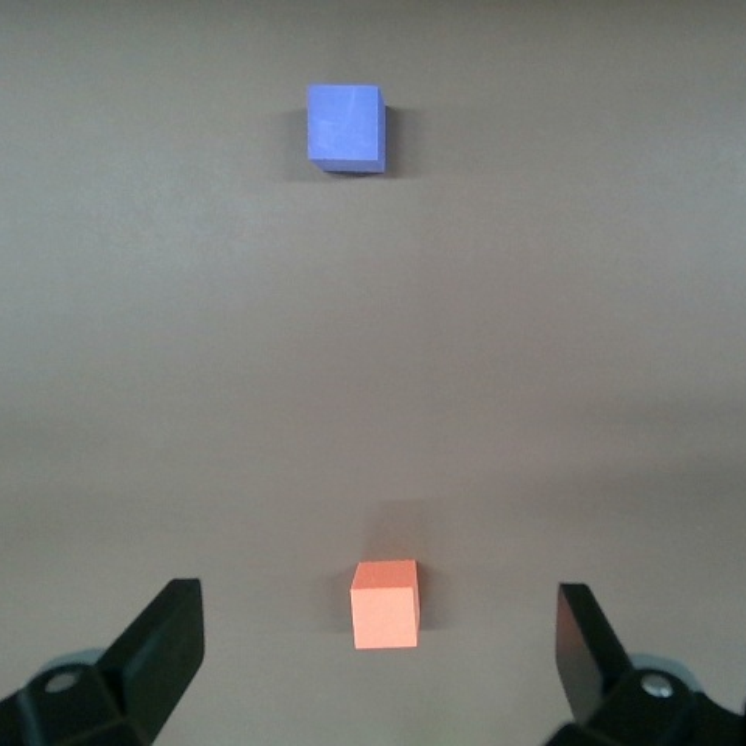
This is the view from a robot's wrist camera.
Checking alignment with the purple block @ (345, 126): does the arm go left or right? Left.
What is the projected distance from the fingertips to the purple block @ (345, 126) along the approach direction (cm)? 36.0 cm.
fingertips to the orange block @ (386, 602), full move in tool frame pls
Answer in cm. 2.3 cm to the left, 20.6 cm down, 39.4 cm forward.
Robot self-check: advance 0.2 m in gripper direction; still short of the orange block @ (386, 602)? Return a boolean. True
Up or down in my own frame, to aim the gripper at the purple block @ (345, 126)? Up.
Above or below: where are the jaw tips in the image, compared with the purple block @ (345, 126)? Below.
